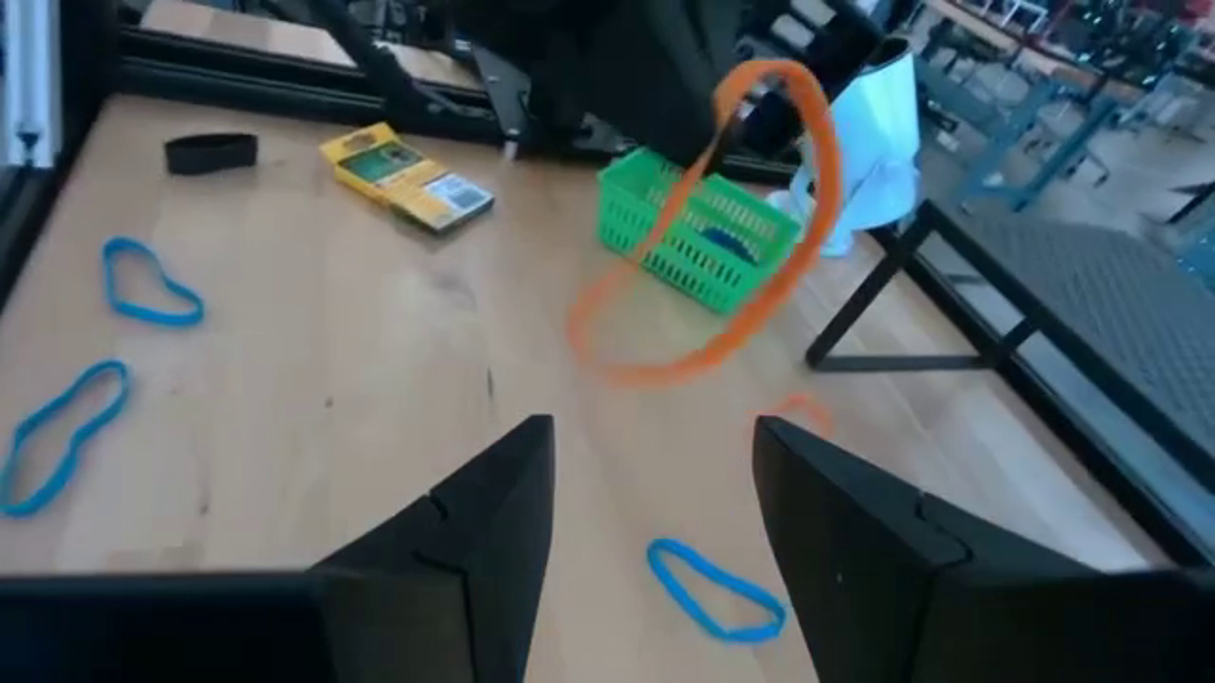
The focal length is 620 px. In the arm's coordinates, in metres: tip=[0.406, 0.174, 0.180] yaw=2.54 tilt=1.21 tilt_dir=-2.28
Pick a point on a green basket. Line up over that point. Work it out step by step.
Green basket: at (707, 268)
Spot straight below the gripper: below the image
Offset right in the image ~ 0.116 m
Offset up in the image ~ 0.315 m
Image right, in the arm's axes = (cos(yaw), sin(yaw)) = (cos(2.54), sin(2.54)) = (-0.824, 0.566)
Image up, in the arm's axes = (-sin(yaw), cos(yaw)) = (-0.566, -0.824)
Move = offset right * image right + offset up * image up = 0.116 * (-0.824, 0.566) + 0.315 * (-0.566, -0.824) = (-0.274, -0.194) m
Target = tip + move = (0.406, 0.174) + (-0.274, -0.194) = (0.132, -0.020) m
Distance to move = sqrt((-0.274)**2 + (-0.194)**2) = 0.336 m
Lined up already (within 0.02 m)? 0.336 >= 0.02, so no
